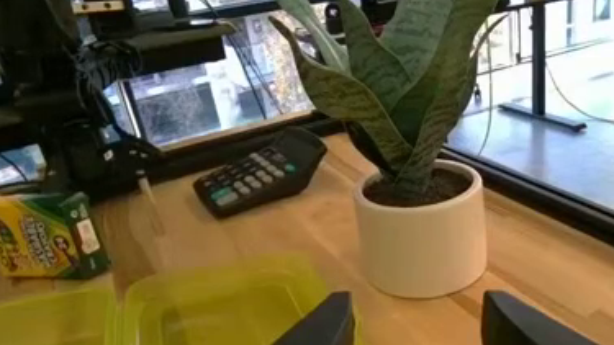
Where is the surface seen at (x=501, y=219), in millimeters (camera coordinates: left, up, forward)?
(-177, -43, 463)

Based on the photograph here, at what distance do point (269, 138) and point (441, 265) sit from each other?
0.470m

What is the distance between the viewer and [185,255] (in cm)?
51.3

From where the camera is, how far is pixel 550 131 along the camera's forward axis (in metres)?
3.134

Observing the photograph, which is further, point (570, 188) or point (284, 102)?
point (284, 102)

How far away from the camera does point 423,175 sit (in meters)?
0.379

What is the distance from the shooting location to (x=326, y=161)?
2.254 ft

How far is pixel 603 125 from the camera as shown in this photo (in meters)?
3.094

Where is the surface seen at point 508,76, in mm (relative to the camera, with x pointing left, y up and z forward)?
(-1502, 720, 3872)

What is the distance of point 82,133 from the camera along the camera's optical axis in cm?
68.1

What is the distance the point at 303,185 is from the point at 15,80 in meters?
0.331

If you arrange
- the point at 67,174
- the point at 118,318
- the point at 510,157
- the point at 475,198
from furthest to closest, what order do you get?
1. the point at 510,157
2. the point at 67,174
3. the point at 118,318
4. the point at 475,198

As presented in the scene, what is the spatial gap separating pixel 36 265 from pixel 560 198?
482mm

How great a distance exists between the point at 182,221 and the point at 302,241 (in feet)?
0.518

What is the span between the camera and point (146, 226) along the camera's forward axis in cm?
59.7

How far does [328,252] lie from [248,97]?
3.078m

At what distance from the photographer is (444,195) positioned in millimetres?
392

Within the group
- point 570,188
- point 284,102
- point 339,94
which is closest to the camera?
point 339,94

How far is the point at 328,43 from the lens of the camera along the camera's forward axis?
0.389 m

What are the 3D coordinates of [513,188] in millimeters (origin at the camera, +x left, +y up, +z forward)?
(-204, -16, 506)

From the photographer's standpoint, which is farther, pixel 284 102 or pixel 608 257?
pixel 284 102

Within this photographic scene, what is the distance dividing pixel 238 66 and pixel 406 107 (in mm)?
3169
